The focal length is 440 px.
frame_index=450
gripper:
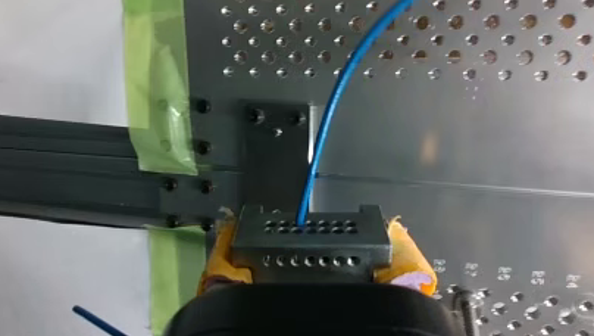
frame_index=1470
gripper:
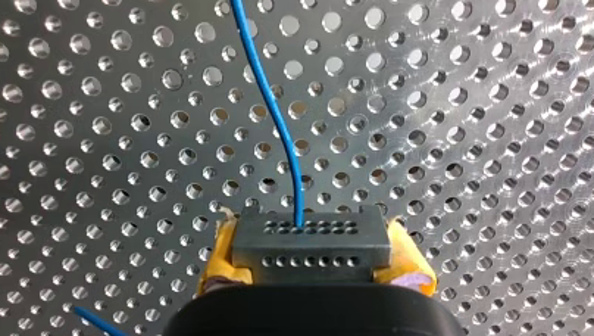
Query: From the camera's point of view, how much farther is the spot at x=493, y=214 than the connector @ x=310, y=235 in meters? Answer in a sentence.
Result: The camera's distance to the spot at x=493, y=214 is greater than its distance to the connector @ x=310, y=235 by 0.129 m.
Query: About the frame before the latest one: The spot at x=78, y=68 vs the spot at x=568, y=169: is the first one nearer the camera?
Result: Nope.
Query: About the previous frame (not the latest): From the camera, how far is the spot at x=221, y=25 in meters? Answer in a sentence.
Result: From the lens, the spot at x=221, y=25 is about 0.311 m away.
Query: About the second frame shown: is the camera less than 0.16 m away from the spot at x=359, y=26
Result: Nope.
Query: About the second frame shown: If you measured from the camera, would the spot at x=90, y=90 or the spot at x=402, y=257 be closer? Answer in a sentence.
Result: Looking at the spot at x=90, y=90 and the spot at x=402, y=257, the camera sits closer to the spot at x=402, y=257.
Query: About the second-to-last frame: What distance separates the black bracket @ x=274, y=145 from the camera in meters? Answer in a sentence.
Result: The black bracket @ x=274, y=145 lies at roughly 0.310 m from the camera.
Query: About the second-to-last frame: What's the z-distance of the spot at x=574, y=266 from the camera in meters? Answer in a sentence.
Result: The depth of the spot at x=574, y=266 is 0.271 m.
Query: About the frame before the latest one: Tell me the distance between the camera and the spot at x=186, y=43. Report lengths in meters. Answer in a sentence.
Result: From the lens, the spot at x=186, y=43 is about 0.320 m away.
